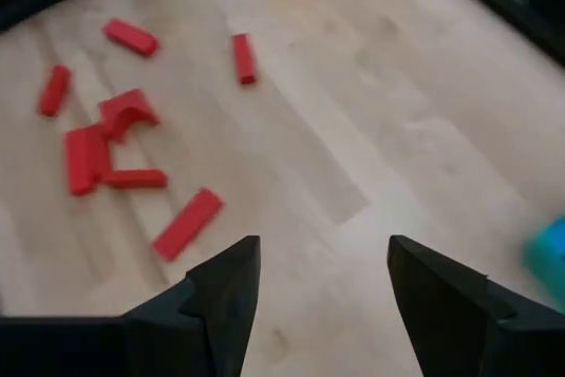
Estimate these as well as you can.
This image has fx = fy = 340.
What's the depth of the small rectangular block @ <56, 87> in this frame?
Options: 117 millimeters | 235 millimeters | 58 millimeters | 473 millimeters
473 millimeters
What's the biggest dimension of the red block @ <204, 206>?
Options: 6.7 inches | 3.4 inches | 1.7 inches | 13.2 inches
3.4 inches
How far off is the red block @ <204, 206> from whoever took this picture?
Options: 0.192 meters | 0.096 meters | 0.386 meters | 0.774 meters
0.386 meters
